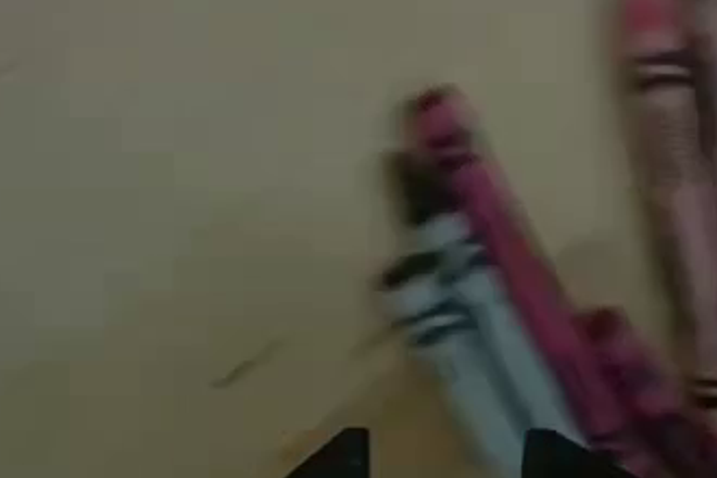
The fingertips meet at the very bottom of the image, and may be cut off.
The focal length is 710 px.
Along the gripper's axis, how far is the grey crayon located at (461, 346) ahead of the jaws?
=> 1.9 centimeters
